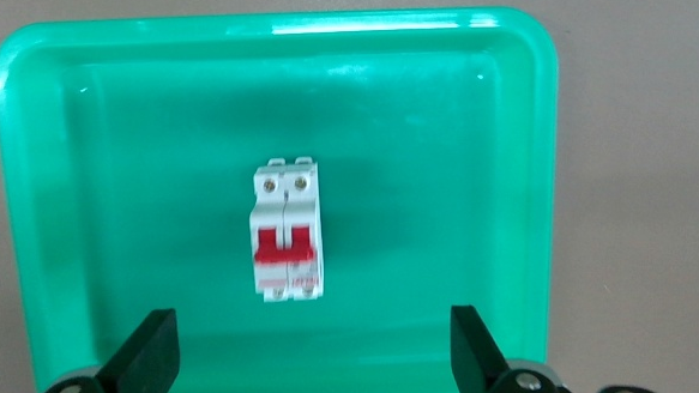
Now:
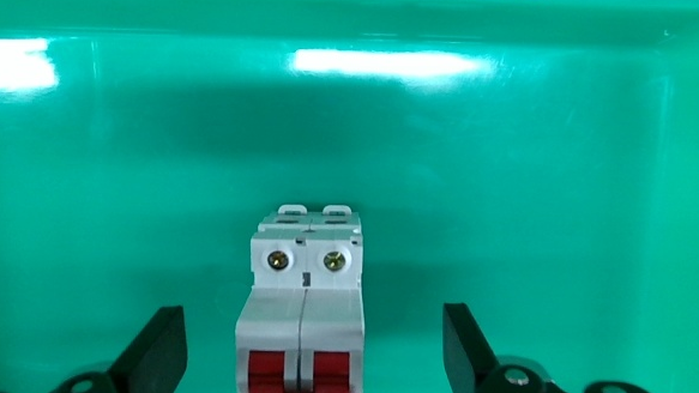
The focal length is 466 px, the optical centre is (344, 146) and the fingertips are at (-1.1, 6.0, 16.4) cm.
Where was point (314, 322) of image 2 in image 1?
[290, 213]
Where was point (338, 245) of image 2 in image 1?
[302, 175]
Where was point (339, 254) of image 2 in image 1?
[303, 179]
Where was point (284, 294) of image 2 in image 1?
[274, 202]
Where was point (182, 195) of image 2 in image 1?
[209, 159]
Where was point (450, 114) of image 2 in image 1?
[368, 98]
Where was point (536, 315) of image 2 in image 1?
[431, 218]
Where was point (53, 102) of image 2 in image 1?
[123, 110]
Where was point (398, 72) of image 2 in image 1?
[335, 75]
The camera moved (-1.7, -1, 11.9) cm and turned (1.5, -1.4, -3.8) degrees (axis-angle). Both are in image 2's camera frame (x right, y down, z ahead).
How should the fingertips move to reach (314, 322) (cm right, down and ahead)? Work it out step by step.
In image 1: (290, 213)
Lens distortion: small
With the camera's turn undone = (290, 213) rotated by (-1.5, 1.4, 3.8) degrees = (297, 222)
Parallax in y = 222 - 322 = -100 px
Pixels from centre = 222 - 146 = 76 px
Depth = (focal length * move down - pixels from centre * move ahead) / parallax = (466 * (-1) - 76 * 11.9) / (-100) = (-466 - 904.4) / (-100) = -1370.4 / (-100) = 13.7 cm
Right of the camera = (x - centre x) * depth / focal length = (314 - 344) * 13.7 / 466 = -0.9 cm
Down from the camera = (y - centre y) * depth / focal length = (322 - 146) * 13.7 / 466 = 5.2 cm
From the fingertips = (right, down, depth) - fingertips = (-0.9, 5.2, 13.7) - (-1.1, 6.0, 16.4) = (0.2, -0.8, -2.7) cm
Between the fingers? maybe
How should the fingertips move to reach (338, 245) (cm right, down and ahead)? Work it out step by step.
In image 1: (302, 175)
Lens distortion: small
With the camera's turn undone = (302, 175) rotated by (-1.5, 1.4, 3.8) degrees = (311, 185)
Parallax in y = 185 - 245 = -60 px
Pixels from centre = 185 - 146 = 39 px
Depth = (focal length * move down - pixels from centre * move ahead) / parallax = (466 * (-1) - 39 * 11.9) / (-60) = (-466 - 464.1) / (-60) = -930.1 / (-60) = 15.5 cm
Right of the camera = (x - centre x) * depth / focal length = (338 - 344) * 15.5 / 466 = -0.2 cm
Down from the camera = (y - centre y) * depth / focal length = (245 - 146) * 15.5 / 466 = 3.3 cm
From the fingertips = (right, down, depth) - fingertips = (-0.2, 3.3, 15.5) - (-1.1, 6.0, 16.4) = (0.9, -2.7, -0.9) cm
Between the fingers? no
